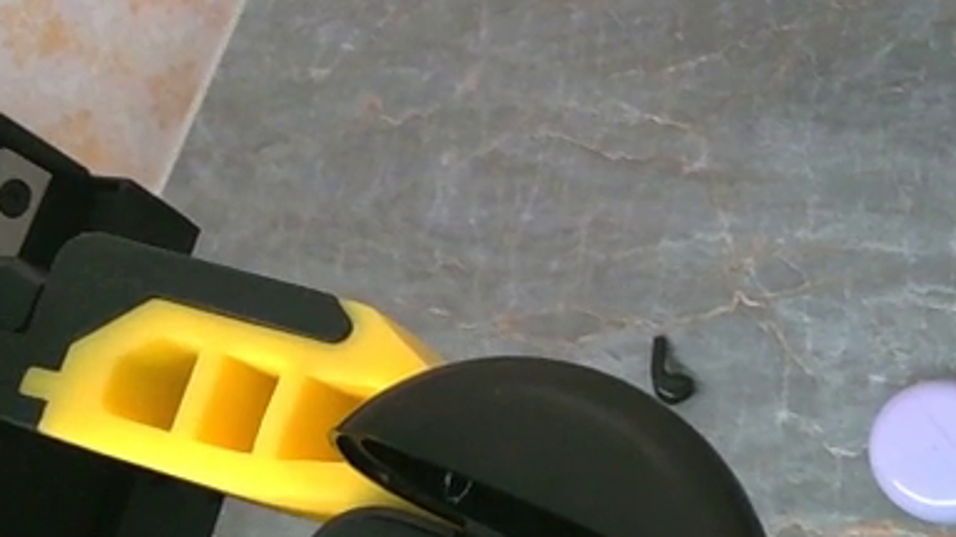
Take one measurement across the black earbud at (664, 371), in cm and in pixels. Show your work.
True size ≈ 2.6 cm
Opposite edges: (650, 349), (683, 399)
Size in pixels = sqrt((683 - 650)^2 + (399 - 349)^2) = 60 px
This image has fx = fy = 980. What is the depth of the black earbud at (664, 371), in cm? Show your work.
Distance = focal length * true size / size in pixels = 980 * 2.6 / 60 = 42.5 cm
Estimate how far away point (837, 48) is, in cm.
41.6
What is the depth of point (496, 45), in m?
0.54
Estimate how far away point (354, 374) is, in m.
0.12
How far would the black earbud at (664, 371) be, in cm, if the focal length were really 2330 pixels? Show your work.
Distance = focal length * true size / size in pixels = 2330 * 2.6 / 60 = 101.0 cm
